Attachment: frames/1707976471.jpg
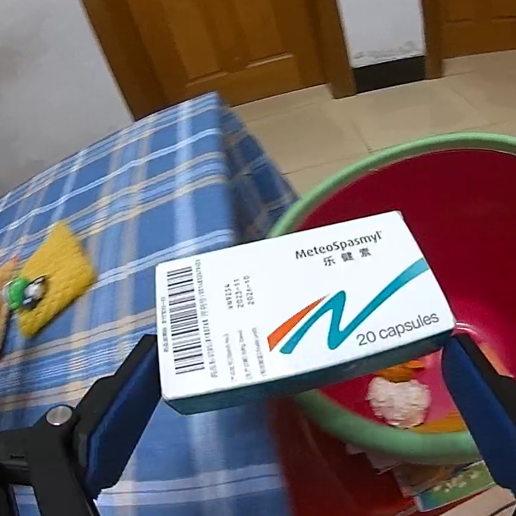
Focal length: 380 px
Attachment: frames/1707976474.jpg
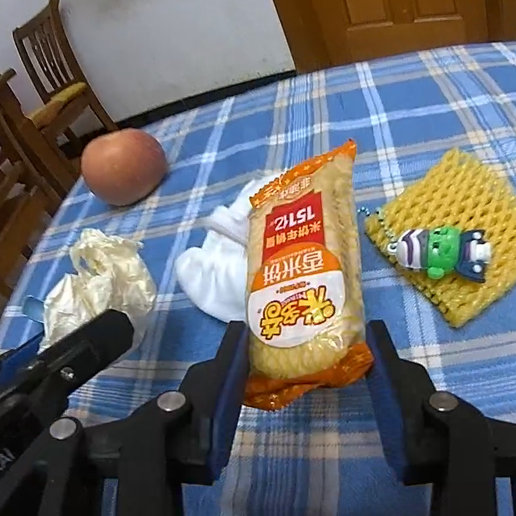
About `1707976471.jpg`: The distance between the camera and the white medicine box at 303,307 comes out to 10.8cm.
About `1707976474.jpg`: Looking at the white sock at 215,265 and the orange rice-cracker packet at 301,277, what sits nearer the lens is the orange rice-cracker packet.
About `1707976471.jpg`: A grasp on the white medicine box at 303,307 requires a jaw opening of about 5.0cm.
